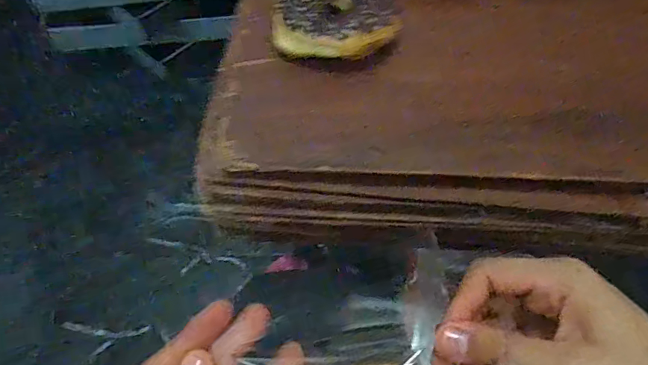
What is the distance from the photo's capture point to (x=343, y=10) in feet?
1.16

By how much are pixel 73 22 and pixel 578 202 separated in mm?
935

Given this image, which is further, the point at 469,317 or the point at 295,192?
the point at 295,192

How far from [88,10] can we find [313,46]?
73.2 cm

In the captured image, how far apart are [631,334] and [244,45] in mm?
335

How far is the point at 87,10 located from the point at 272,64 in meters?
0.70

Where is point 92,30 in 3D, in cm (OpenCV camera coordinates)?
(-45.6, -30.1, 91.0)

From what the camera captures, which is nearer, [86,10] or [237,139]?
[237,139]

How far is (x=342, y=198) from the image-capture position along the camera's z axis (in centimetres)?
34.1

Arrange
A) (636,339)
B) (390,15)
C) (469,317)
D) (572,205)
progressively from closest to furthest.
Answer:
(636,339) → (469,317) → (572,205) → (390,15)

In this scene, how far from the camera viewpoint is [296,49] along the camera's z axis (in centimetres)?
35.5

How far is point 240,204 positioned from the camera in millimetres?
351

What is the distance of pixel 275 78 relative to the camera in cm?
36.7

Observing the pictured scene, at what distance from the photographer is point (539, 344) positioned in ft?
0.71

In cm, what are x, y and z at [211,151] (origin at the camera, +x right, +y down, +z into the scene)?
(-8.3, -2.3, 34.1)

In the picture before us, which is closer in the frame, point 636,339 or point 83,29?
point 636,339

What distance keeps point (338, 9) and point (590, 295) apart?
26.2cm

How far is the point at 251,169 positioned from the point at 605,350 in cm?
23.7

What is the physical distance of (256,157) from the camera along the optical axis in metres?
0.34

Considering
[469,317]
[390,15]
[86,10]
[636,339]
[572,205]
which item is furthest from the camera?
[86,10]

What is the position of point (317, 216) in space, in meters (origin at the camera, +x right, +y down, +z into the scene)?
(-0.005, 0.026, 0.350)

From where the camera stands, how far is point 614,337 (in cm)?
20.7

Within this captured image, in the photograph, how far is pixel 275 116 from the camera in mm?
356
